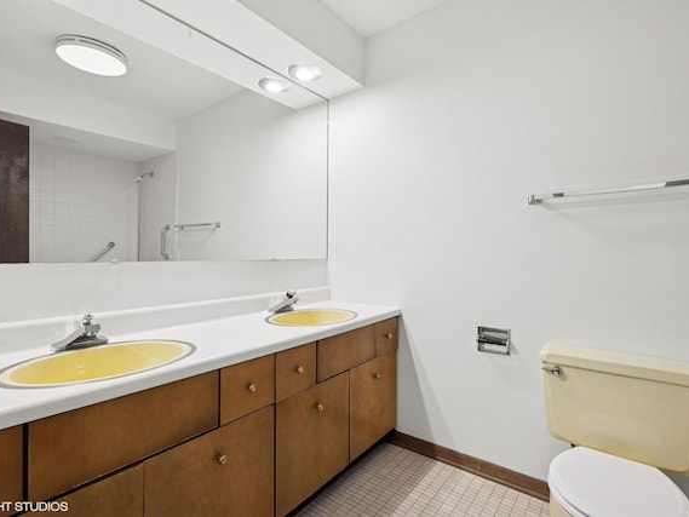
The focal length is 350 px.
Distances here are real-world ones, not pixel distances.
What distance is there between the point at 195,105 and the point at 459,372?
189 centimetres

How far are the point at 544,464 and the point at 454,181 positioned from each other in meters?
1.42

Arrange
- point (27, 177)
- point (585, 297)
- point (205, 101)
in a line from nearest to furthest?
point (27, 177) → point (585, 297) → point (205, 101)

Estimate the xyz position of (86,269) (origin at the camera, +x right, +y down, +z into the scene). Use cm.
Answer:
(-101, 4, 142)

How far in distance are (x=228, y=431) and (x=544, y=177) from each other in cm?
166

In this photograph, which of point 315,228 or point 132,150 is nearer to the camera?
point 132,150

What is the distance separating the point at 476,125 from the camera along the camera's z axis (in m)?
1.80

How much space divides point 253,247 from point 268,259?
13 centimetres

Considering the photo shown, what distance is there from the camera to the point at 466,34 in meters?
1.84

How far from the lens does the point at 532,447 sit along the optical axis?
1628 millimetres

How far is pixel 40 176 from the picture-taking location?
51.0 inches

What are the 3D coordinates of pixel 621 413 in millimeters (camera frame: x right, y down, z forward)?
(1028, 574, 1281)

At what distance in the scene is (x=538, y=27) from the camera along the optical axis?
5.34 ft

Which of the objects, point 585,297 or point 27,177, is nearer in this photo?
point 27,177

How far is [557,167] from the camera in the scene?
1.57 meters

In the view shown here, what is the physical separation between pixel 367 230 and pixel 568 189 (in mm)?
1083

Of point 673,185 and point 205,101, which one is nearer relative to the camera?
point 673,185

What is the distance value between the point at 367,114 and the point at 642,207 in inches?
59.3

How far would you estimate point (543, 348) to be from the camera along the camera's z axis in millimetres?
1548

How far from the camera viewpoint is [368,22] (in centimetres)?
209

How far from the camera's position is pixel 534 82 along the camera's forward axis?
1.63 m

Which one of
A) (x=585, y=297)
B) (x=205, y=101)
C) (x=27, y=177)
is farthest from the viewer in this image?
(x=205, y=101)

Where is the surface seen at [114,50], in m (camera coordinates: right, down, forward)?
(-0.93, -0.85, 1.48)
